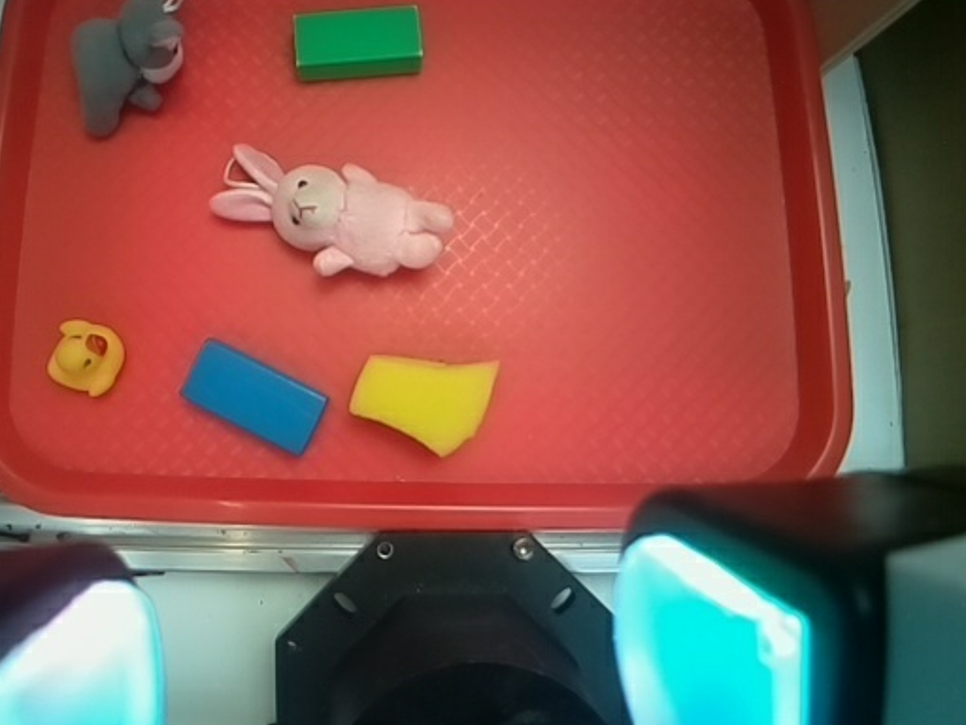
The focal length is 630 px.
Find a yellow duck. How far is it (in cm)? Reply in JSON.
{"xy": [87, 355], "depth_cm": 27.8}
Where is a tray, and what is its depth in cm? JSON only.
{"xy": [821, 246], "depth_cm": 28.5}
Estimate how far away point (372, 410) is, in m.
0.268
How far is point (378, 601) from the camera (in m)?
0.261
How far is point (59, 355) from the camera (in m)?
0.278
